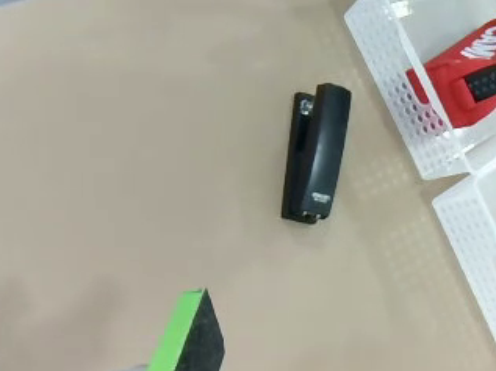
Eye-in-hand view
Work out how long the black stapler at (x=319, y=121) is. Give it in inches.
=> approximately 4.7 inches
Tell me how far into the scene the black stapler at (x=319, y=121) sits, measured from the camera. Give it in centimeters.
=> approximately 46.9 centimeters
